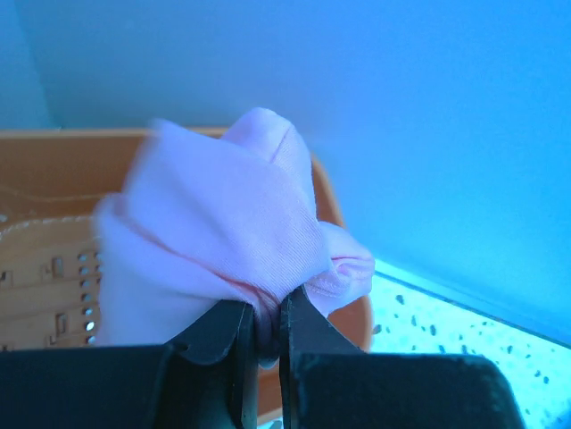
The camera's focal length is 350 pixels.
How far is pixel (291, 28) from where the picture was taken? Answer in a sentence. From where the picture was taken, pixel (291, 28) is about 26.3 cm away.
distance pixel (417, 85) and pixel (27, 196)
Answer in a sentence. The Euclidean distance from pixel (417, 85) to pixel (27, 196) measures 39.5 cm.
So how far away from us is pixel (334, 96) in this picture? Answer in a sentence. Pixel (334, 96) is at a depth of 31.3 cm.
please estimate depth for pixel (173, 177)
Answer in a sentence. The estimated depth of pixel (173, 177) from the camera is 12.0 cm.
